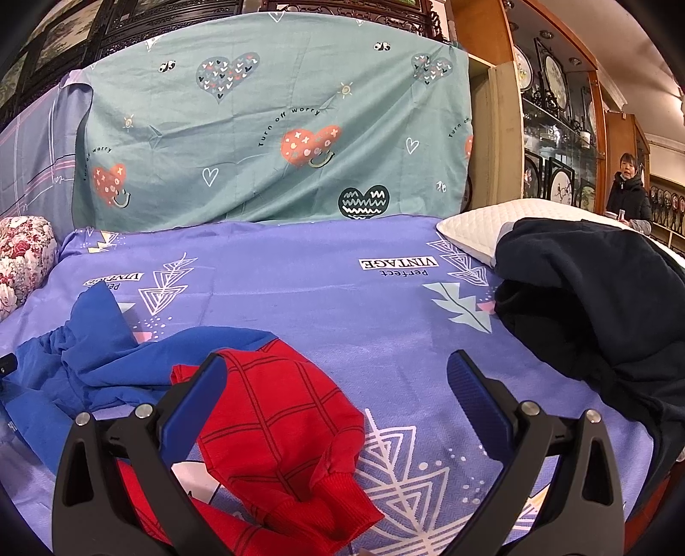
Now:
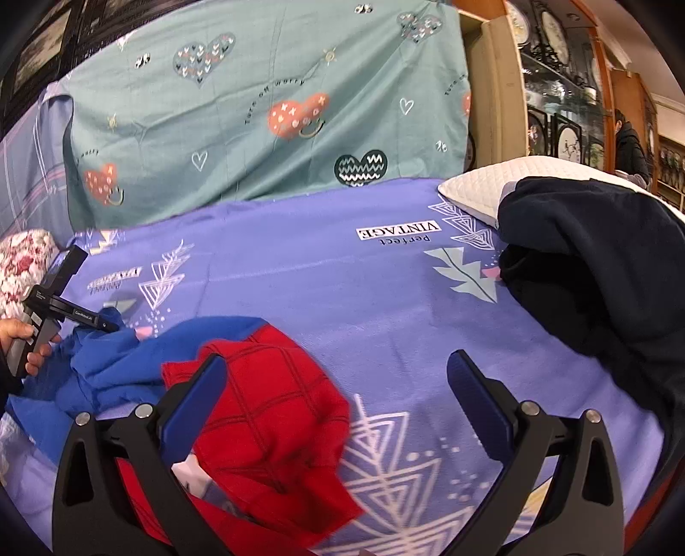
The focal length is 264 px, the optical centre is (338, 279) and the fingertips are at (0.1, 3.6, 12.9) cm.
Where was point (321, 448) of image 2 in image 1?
[338, 456]
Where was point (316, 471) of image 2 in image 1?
[334, 479]
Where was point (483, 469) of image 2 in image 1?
[489, 476]
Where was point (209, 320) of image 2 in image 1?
[216, 329]
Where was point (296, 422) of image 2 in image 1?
[310, 431]
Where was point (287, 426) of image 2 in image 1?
[302, 435]
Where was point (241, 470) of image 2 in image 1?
[255, 477]
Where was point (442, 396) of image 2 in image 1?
[446, 413]
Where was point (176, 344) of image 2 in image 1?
[182, 350]
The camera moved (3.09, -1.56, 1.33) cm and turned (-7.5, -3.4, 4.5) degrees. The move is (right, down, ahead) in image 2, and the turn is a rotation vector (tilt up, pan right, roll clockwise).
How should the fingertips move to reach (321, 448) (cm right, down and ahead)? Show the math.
Match in image 1: (338, 456)
Lens distortion: too large to triangulate
Depth by eye ~ 16.0 cm
Right of the camera ~ -1.2 cm
Down from the camera ~ 12.0 cm
From the fingertips = (right, down, depth) - fingertips = (-1.2, 12.0, 16.0) - (0.1, 3.6, 12.9) = (-1.3, 8.4, 3.1) cm
Is that point where the fingertips would close? no
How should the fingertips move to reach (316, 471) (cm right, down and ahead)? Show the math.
Match in image 1: (334, 479)
Lens distortion: too large to triangulate
Depth by eye ~ 14.3 cm
Right of the camera ~ -1.5 cm
Down from the camera ~ 13.0 cm
From the fingertips = (right, down, depth) - fingertips = (-1.5, 13.0, 14.3) - (0.1, 3.6, 12.9) = (-1.6, 9.4, 1.4) cm
Is that point where the fingertips would close? no
